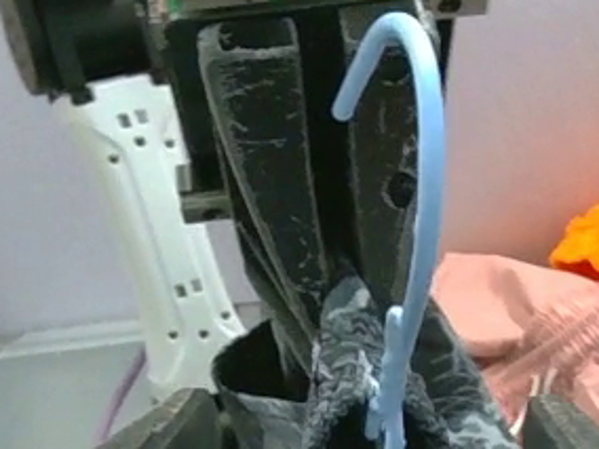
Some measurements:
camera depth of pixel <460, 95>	0.83m
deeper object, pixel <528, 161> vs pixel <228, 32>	Pixel <528, 161>
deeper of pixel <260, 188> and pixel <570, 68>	Pixel <570, 68>
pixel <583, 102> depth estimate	0.84m
